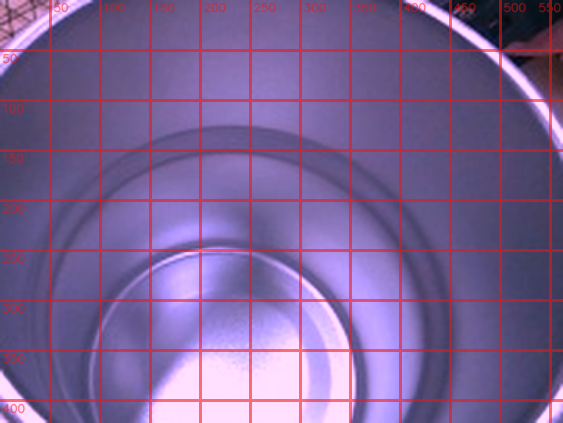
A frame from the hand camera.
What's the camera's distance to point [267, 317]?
12.3 cm
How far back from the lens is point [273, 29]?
9.8 cm
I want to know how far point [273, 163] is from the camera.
11.3 cm
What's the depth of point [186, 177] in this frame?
11.2 cm
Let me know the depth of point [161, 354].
11.6 cm
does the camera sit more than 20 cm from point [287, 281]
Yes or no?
no
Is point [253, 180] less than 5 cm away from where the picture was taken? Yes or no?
no
